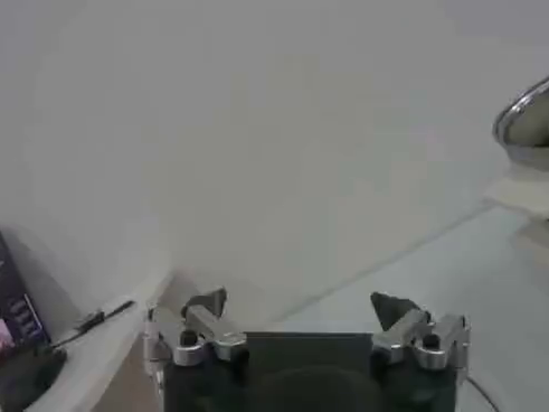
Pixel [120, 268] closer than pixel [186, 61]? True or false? False
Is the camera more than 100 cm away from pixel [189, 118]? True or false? False
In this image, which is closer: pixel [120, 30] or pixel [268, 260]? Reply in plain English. The nearer one is pixel [120, 30].
